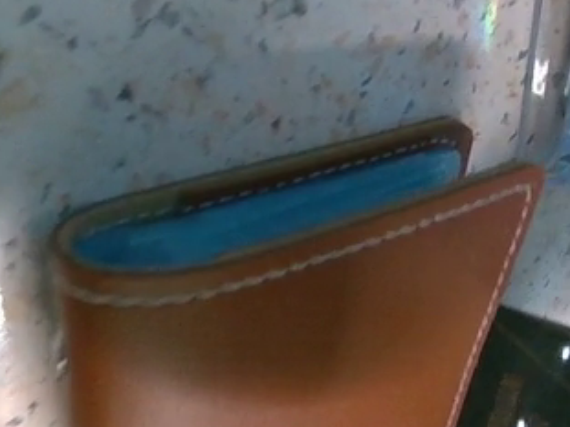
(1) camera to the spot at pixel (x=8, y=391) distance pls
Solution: 8.8 centimetres
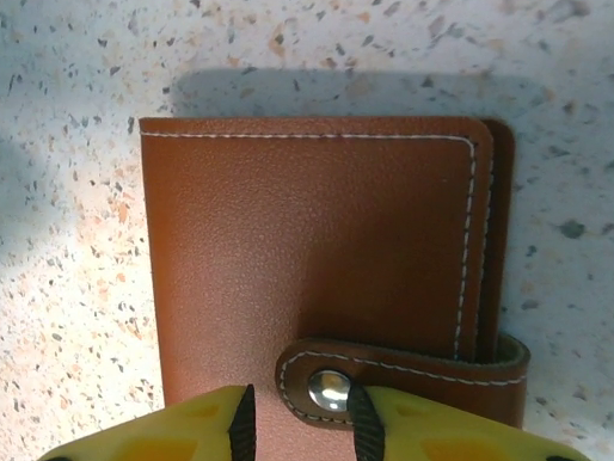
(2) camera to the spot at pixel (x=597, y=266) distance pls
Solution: 8.3 centimetres
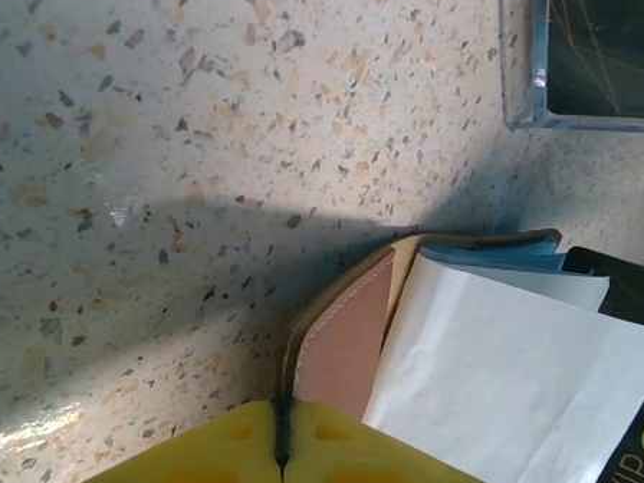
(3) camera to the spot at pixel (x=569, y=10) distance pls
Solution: 13.3 centimetres
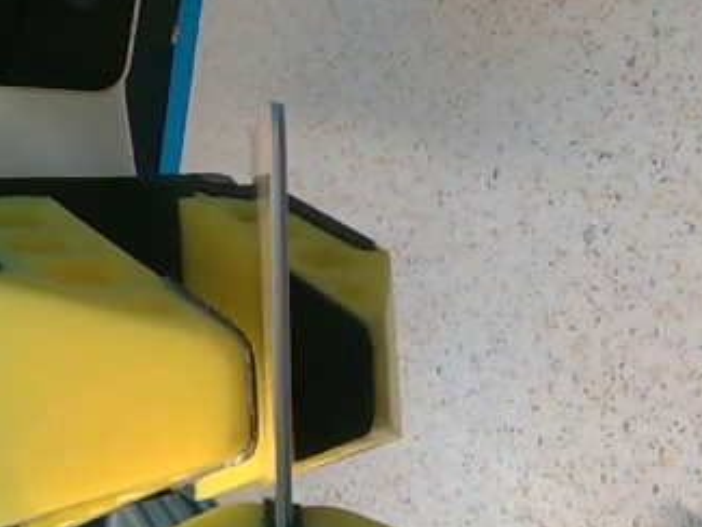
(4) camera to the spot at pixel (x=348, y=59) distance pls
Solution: 51.9 centimetres
